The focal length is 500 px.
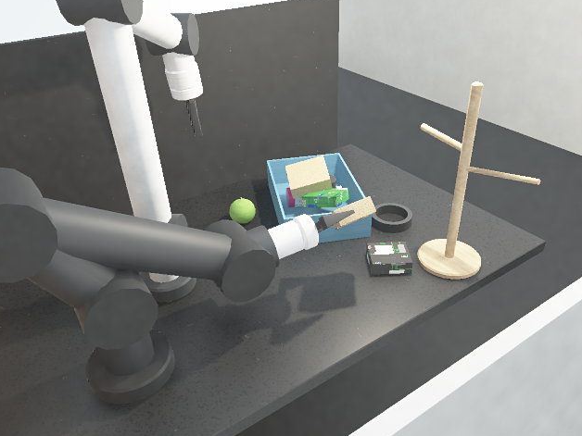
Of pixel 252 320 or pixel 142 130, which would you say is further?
pixel 252 320

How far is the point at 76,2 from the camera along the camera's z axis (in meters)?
0.688

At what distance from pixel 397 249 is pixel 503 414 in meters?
0.533

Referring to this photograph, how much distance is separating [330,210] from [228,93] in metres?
0.434

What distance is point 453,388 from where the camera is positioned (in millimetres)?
443

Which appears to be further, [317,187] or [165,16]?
[317,187]

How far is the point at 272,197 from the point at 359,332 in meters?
0.520

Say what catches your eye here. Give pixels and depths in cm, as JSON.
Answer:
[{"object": "box", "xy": [325, 198], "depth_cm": 115.7}]

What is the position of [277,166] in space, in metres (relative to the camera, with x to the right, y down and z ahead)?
(-0.036, -0.140, 1.352)

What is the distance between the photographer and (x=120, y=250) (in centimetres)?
69.9

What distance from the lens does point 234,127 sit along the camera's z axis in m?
1.420

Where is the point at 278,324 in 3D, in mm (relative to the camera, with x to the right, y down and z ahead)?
(-23, 197, 927)

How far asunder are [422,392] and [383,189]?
93.8 cm

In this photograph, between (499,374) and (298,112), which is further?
(298,112)

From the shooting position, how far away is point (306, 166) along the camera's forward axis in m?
1.227

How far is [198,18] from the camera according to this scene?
1228mm

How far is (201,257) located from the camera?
2.623ft

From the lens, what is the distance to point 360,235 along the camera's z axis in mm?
1151
